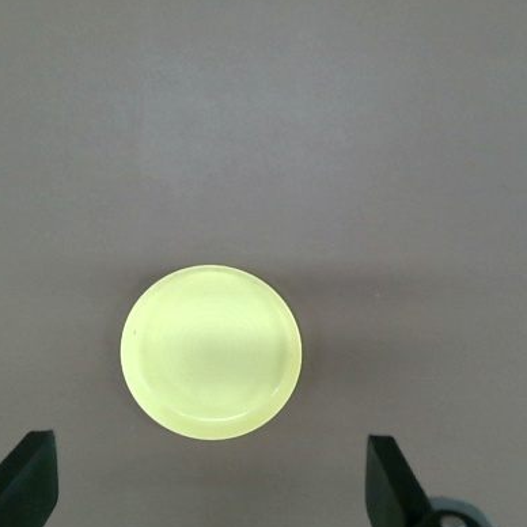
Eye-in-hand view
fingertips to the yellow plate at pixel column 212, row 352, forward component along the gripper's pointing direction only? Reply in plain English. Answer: The forward offset of the yellow plate at pixel column 212, row 352 from the gripper's fingertips along the gripper's pointing direction is 15.0 in.
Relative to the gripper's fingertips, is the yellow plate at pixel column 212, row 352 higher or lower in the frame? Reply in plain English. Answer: The yellow plate at pixel column 212, row 352 is higher in the frame.
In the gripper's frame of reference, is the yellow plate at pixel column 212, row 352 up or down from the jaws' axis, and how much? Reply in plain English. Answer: The up/down move of the end effector in its own frame that lines it up with the yellow plate at pixel column 212, row 352 is 3.4 in down.
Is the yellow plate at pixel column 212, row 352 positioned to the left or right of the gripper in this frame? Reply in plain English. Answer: Relative to my fingers, the yellow plate at pixel column 212, row 352 is on my left.
